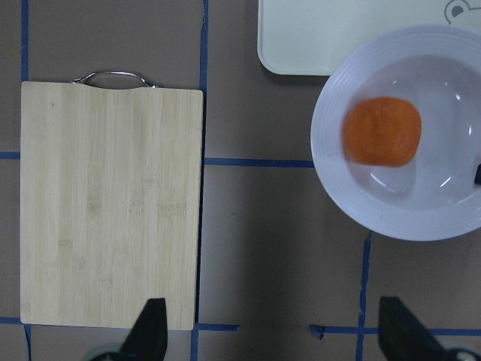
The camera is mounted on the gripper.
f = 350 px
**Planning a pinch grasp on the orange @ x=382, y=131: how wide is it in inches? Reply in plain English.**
Probably around 3.9 in.

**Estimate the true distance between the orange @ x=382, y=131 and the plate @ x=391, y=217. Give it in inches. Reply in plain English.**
4.4 in or so.

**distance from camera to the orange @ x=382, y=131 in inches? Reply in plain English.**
I'd say 16.4 in.

